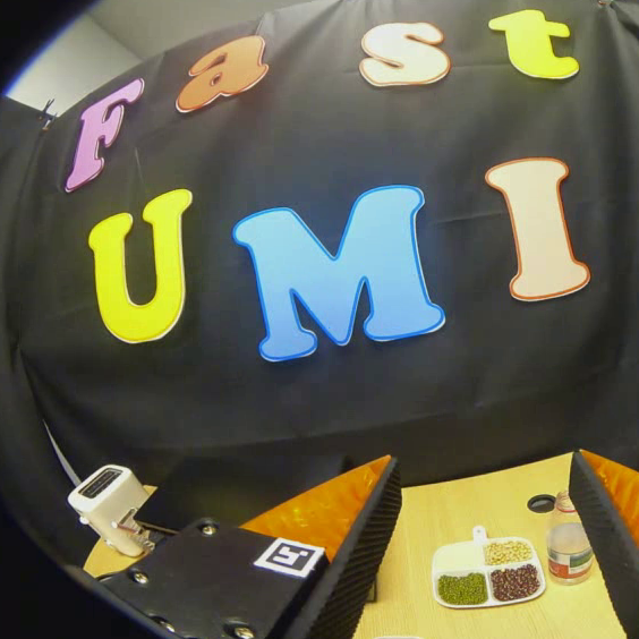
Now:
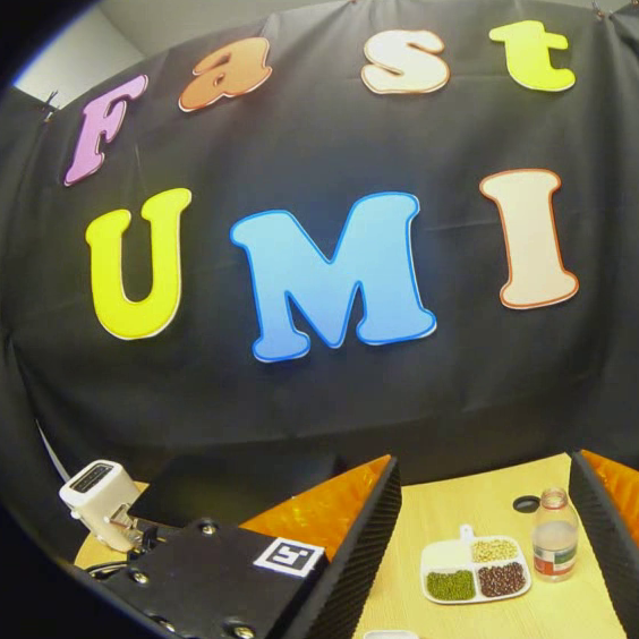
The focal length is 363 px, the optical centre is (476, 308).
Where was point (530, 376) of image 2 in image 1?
[544, 371]
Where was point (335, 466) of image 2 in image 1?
[343, 466]
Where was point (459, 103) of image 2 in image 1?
[461, 94]
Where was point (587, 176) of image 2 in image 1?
[596, 164]
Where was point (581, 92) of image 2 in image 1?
[586, 79]
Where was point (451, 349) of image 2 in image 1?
[461, 344]
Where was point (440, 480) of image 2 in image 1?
[451, 480]
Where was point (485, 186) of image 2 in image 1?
[491, 176]
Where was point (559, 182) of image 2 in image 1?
[566, 171]
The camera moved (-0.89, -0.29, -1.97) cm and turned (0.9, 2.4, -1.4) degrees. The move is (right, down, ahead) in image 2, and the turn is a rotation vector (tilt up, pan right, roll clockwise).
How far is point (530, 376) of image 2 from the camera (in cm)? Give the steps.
Match in image 1: (544, 371)
Lens distortion: too large to triangulate
Estimated depth ≈ 71.6 cm
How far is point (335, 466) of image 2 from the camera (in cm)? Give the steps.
Match in image 1: (343, 466)
Lens distortion: too large to triangulate
Estimated depth ≈ 48.6 cm
